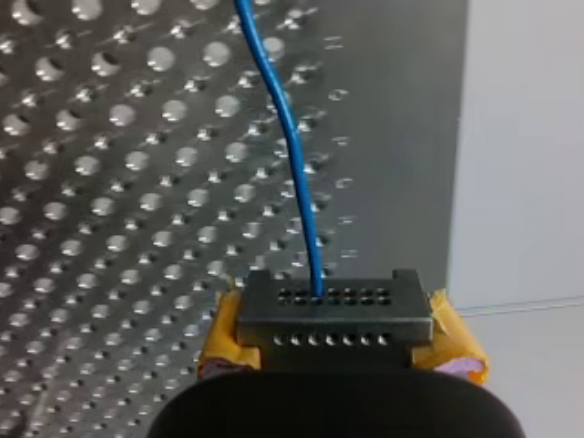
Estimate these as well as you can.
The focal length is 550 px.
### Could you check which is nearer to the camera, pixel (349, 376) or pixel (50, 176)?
pixel (349, 376)

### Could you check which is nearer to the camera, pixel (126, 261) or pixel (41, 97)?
pixel (41, 97)

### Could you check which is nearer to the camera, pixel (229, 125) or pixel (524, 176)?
pixel (229, 125)

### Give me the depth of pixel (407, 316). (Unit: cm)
11.3

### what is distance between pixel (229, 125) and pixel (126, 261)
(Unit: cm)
8.5

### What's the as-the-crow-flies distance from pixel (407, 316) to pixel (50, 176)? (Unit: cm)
17.3

